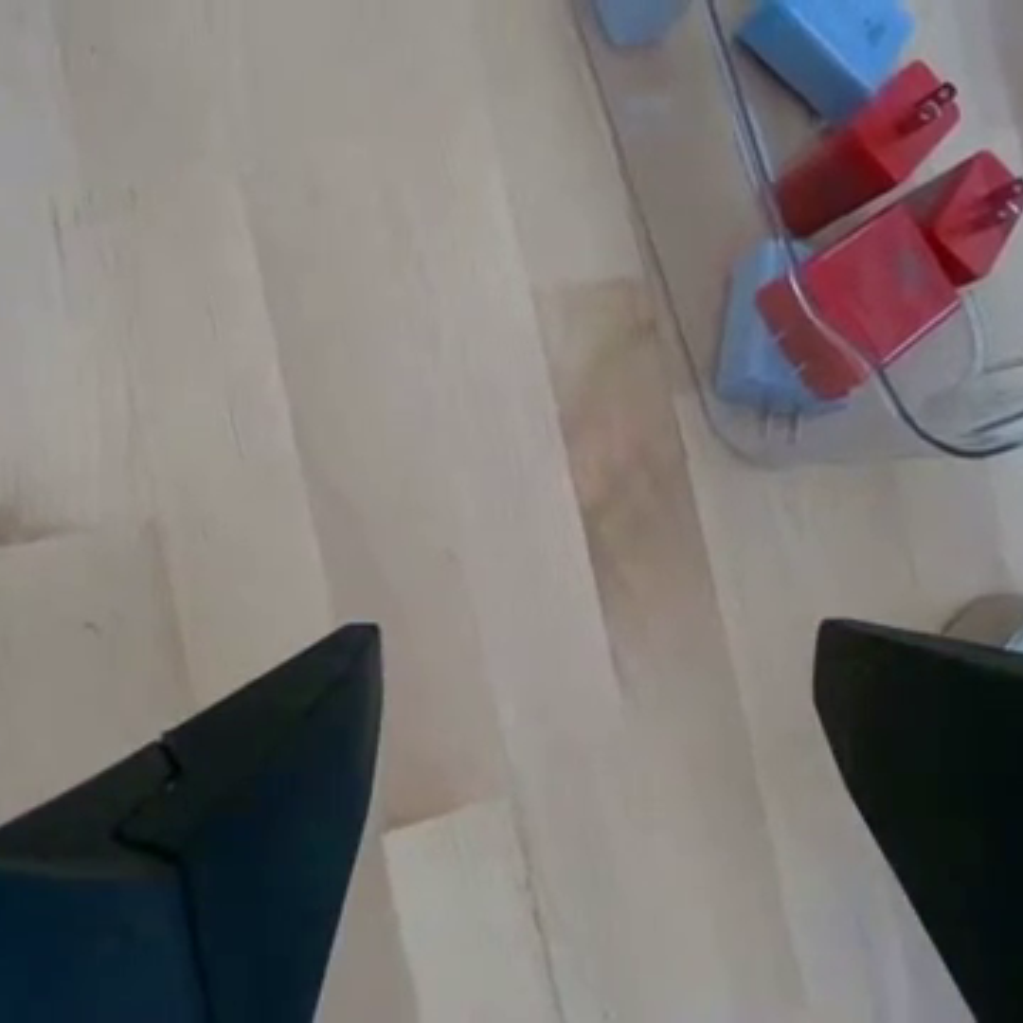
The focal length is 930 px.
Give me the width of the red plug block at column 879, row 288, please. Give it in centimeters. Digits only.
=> 6.1
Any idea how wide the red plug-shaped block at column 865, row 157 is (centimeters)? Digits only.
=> 2.8
